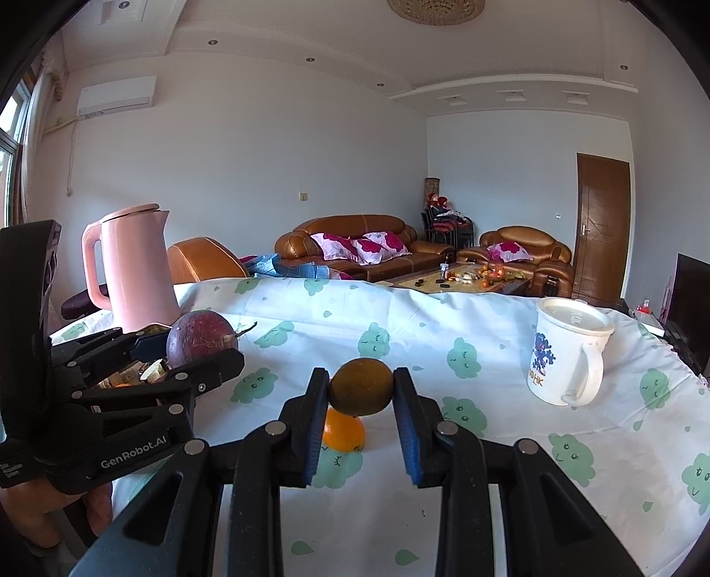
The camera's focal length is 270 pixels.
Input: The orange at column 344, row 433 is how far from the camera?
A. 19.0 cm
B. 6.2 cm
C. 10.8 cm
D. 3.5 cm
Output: A
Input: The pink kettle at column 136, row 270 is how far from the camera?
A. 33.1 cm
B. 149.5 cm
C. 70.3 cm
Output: A
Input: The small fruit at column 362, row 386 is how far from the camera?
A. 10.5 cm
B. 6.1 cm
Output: A
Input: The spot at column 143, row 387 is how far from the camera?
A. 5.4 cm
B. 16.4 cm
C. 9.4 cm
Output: C
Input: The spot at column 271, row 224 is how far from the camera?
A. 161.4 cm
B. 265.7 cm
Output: B
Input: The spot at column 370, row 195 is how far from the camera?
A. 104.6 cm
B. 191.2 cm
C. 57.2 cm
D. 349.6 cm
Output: D
